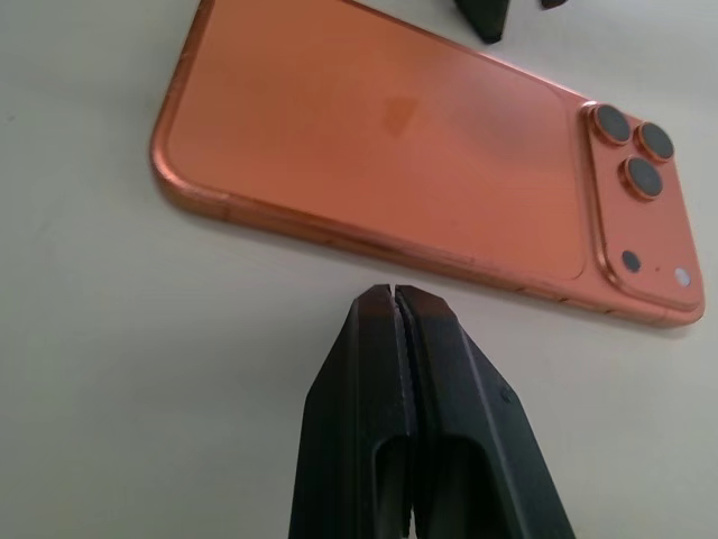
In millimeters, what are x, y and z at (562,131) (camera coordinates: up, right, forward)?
(44, 67, 140)

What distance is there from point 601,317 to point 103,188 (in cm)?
13.3

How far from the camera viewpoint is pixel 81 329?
8.5 centimetres

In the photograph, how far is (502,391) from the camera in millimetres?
65

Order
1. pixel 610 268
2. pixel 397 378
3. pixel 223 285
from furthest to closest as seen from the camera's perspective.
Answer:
pixel 610 268, pixel 223 285, pixel 397 378

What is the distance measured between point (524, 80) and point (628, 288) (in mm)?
73

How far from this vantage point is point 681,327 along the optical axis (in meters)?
0.136

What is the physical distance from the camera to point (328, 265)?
102mm

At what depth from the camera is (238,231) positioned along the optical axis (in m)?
0.098

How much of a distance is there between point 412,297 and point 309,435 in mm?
33

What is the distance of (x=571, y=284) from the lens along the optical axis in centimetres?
11.8

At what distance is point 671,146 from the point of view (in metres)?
0.151

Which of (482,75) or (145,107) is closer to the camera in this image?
(145,107)

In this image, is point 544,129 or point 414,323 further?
point 544,129

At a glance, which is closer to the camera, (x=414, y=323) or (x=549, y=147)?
(x=414, y=323)

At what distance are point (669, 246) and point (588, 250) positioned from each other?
0.108ft

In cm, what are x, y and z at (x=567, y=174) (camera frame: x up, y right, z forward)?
(2.9, 6.5, 13.4)

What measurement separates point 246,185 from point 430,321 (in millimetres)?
49

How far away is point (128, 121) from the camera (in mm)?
98

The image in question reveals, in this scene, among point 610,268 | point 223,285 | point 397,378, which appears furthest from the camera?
point 610,268

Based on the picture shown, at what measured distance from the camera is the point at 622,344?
126 millimetres

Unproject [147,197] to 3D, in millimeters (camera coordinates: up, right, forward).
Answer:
(15, -44, 94)
